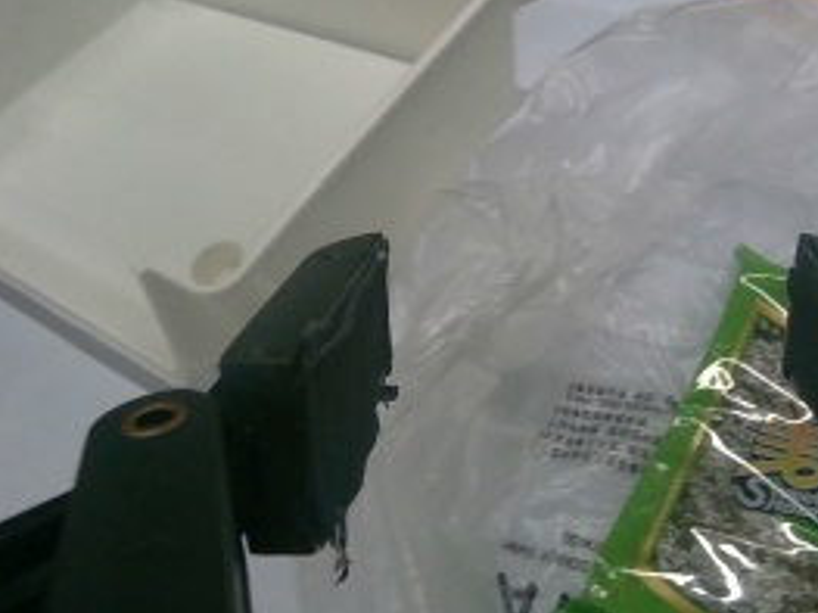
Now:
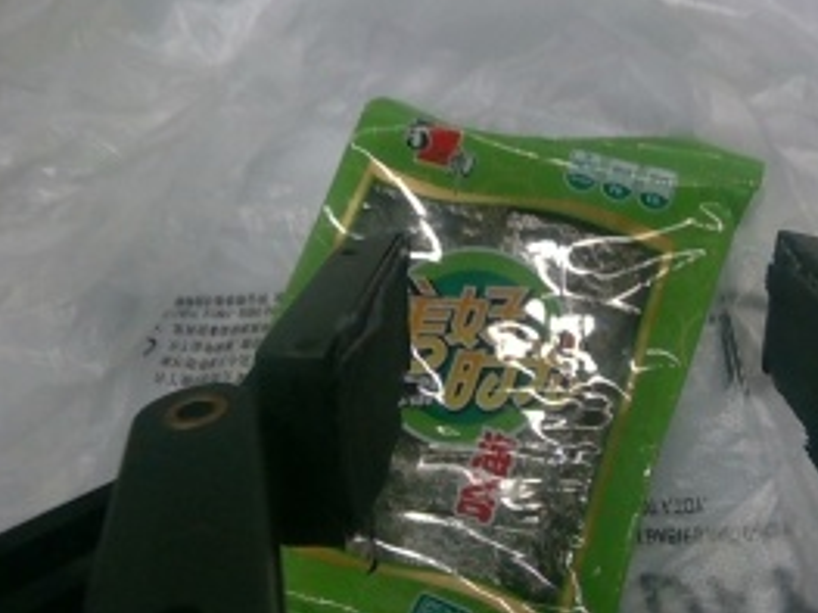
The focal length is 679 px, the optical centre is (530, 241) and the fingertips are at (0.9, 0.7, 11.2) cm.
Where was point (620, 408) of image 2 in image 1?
out of view
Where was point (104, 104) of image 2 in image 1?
[543, 208]
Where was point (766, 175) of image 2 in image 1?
out of view
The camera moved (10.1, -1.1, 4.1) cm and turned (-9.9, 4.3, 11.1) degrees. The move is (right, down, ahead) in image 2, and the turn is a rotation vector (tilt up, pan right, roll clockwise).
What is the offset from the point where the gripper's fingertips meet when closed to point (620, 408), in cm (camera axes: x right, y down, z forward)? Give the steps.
Match in image 1: out of view, so can't triangulate
Estimated depth: about 15.8 cm
Right of the camera = (x - centre x) * depth / focal length = (620 - 530) * 15.8 / 679 = 2.1 cm
Down from the camera = (y - centre y) * depth / focal length = (408 - 241) * 15.8 / 679 = 3.9 cm
From the fingertips = (right, down, depth) - fingertips = (2.1, 3.9, 15.8) - (0.9, 0.7, 11.2) = (1.2, 3.2, 4.6) cm
Between the fingers? no
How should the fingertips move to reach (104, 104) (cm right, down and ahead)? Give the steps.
Match in image 1: (543, 208)
Lens distortion: small
Corrected for the turn = (543, 208) rotated by (9.9, -4.3, -11.1) degrees = (474, 92)
Disparity in x = 474 - 104 = 370 px
Pixels from centre = 474 - 530 = -56 px
Depth = (focal length * move right - pixels from centre * move ahead) / disparity = (679 * 10.1 - (-56) * 4.1) / 370 = (6857.9 - (-229.6)) / 370 = 7087.5 / 370 = 19.2 cm
Right of the camera: about -12.2 cm
Down from the camera: about -3.9 cm
From the fingertips = (right, down, depth) - fingertips = (-12.2, -3.9, 19.2) - (0.9, 0.7, 11.2) = (-13.1, -4.6, 8.0) cm
Between the fingers? no
